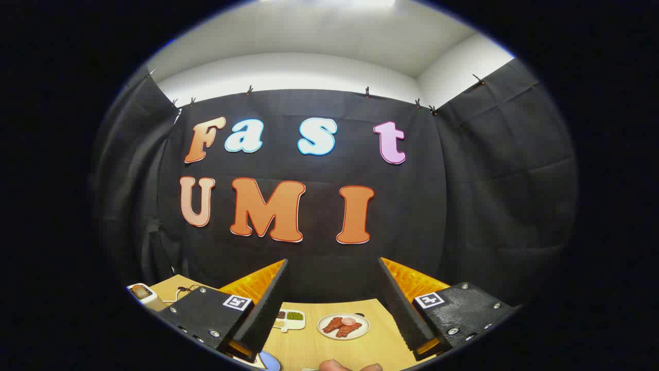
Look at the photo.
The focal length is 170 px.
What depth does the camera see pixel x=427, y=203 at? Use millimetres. 763 mm.
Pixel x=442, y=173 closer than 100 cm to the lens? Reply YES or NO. YES.
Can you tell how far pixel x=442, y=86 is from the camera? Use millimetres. 1354 mm.
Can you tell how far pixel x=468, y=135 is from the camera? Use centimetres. 62.3 cm.
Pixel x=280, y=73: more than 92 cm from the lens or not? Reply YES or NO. YES.
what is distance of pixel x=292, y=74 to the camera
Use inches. 53.5 in.
